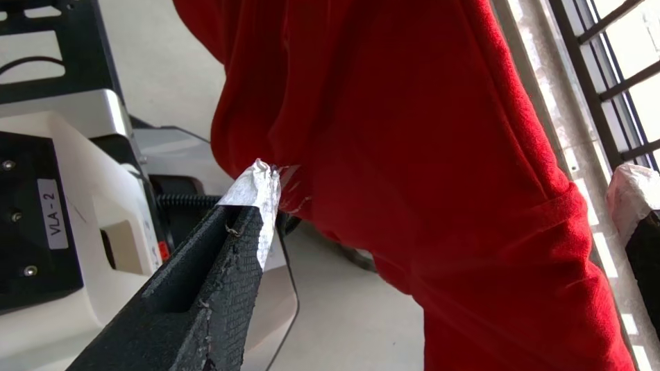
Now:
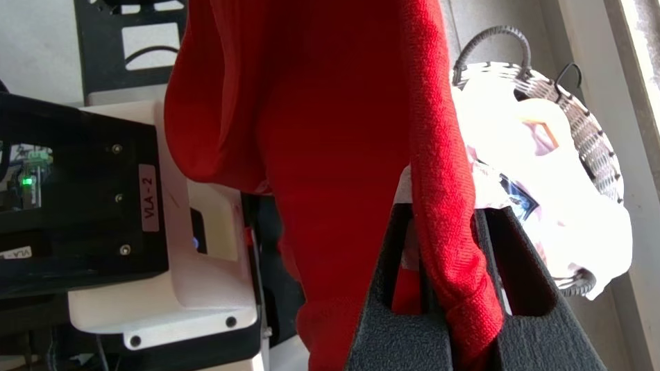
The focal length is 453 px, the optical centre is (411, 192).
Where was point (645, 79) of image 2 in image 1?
[534, 69]
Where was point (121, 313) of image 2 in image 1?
[31, 339]
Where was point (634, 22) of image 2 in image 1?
[520, 18]
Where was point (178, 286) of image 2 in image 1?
[94, 301]
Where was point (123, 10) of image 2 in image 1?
out of view
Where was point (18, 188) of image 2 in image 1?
out of view
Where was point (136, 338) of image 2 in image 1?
out of view
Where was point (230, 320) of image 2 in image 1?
hidden
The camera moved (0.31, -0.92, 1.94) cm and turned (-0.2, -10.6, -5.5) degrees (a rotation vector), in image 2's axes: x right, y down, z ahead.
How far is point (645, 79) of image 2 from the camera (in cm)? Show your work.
In image 1: (534, 69)
Lens distortion: small
With the camera's turn undone = (534, 69) rotated by (0.2, 10.6, 5.5) degrees = (643, 76)
Parallax in y = 76 - 79 = -3 px, too small to triangulate
Depth by eye ≈ 87.2 cm
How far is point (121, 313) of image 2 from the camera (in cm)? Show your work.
In image 1: (31, 339)
Lens distortion: small
With the camera's turn undone = (31, 339) rotated by (0.2, 10.6, 5.5) degrees = (146, 291)
Parallax in x = 146 - 121 = 25 px
Pixels from centre = 146 - 411 = -265 px
Depth = (focal length × move right - pixels from centre × move ahead) / parallax = (453 × 0.31 - (-265) × 1.94) / 25 = (140.43 - (-514.1)) / 25 = 654.53 / 25 = 26.2 cm
